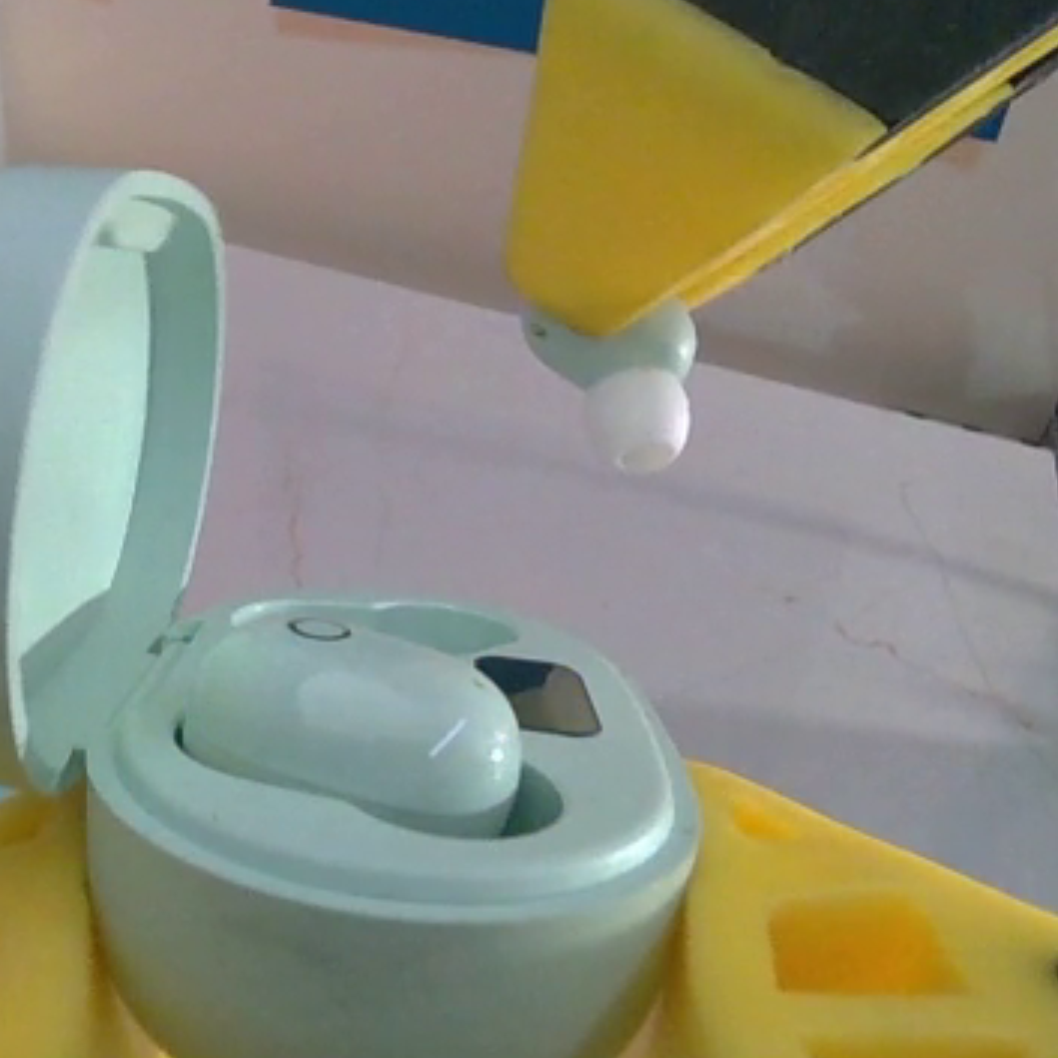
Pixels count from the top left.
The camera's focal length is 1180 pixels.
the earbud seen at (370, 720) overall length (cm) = 2.1
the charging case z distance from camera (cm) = 6.0
